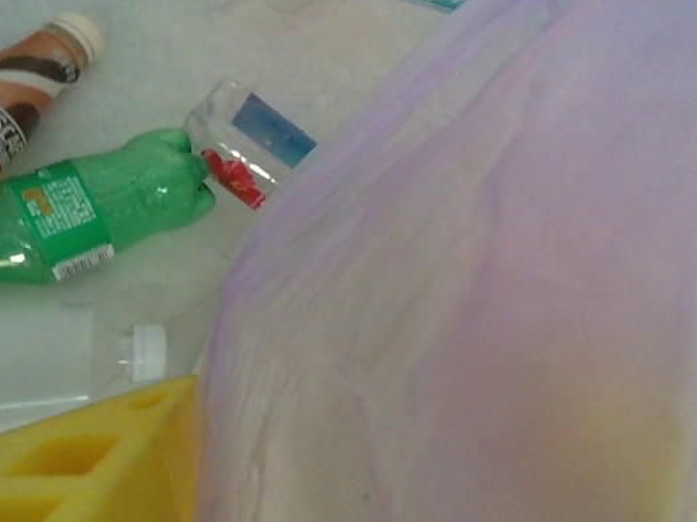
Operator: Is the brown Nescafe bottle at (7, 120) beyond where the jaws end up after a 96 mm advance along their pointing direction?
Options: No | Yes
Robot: Yes
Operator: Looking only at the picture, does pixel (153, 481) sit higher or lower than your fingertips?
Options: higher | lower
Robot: lower
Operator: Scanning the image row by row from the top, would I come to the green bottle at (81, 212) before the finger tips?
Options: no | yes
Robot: yes
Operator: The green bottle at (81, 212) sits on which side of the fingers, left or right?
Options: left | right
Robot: left
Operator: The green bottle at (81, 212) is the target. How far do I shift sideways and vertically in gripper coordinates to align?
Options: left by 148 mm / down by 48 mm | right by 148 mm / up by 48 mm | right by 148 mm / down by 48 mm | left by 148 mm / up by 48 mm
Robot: left by 148 mm / down by 48 mm
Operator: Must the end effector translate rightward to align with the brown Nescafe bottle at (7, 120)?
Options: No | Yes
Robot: No
